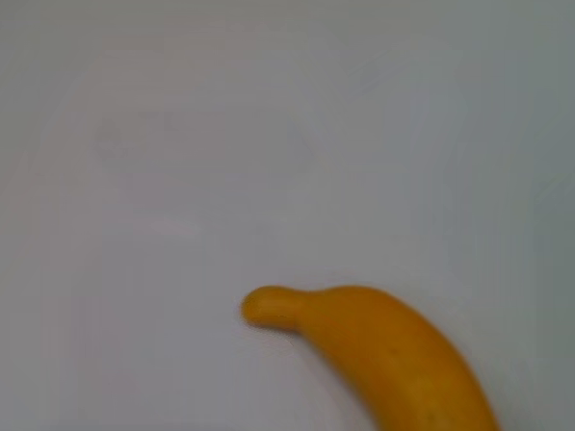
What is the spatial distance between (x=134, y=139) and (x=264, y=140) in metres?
0.063

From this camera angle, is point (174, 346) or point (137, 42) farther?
point (137, 42)

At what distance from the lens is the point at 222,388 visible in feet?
0.724

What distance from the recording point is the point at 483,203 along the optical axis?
9.78 inches

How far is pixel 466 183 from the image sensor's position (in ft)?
0.833

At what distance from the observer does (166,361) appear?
228 mm

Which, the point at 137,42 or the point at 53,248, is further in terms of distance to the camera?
the point at 137,42

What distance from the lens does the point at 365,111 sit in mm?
277

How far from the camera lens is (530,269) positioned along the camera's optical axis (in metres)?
0.232

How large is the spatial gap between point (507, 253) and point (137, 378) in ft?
0.507

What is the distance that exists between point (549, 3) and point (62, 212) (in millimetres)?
257

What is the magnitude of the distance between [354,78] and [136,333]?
0.157 metres

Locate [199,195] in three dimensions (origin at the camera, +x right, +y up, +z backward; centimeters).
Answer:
(-4.0, 0.9, -26.4)

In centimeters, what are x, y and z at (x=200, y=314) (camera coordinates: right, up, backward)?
(-3.5, -4.0, -23.6)

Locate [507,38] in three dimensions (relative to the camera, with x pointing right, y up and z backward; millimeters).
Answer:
(108, 87, -289)

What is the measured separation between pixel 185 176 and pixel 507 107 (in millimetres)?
152

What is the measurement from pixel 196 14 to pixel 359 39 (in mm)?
91

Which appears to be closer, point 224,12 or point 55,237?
point 55,237

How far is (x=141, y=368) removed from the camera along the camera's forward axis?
8.95 inches

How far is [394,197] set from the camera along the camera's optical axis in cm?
25.4

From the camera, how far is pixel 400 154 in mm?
264
